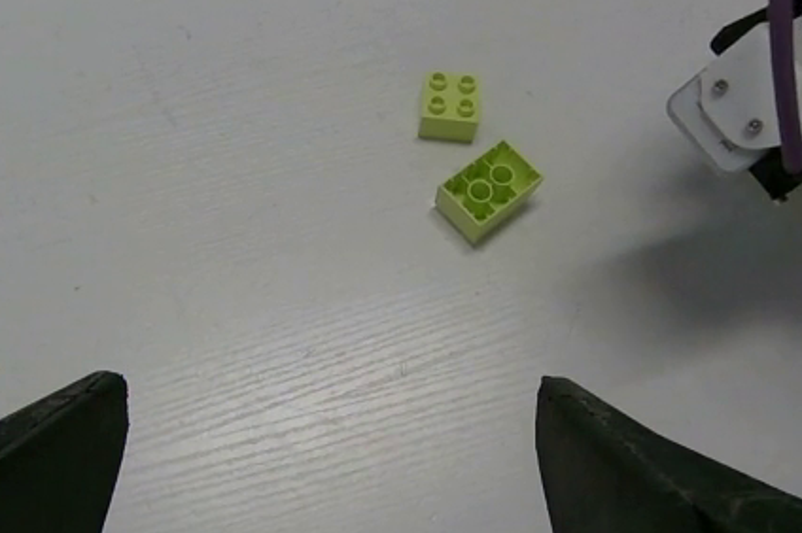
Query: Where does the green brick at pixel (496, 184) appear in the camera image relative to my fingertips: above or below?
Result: Above.
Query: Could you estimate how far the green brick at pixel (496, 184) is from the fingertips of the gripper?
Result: 267 mm.
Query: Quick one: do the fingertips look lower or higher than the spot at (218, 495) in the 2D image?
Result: Higher.
